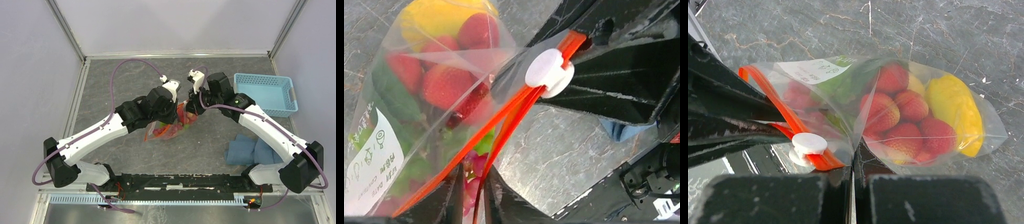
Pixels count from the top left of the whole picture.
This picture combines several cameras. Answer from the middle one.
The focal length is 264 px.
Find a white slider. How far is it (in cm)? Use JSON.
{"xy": [549, 68], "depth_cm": 9.1}
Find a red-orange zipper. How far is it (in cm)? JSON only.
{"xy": [507, 112], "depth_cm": 10.4}
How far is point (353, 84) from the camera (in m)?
0.33
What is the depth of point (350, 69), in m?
0.33
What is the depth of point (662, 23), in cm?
7.2
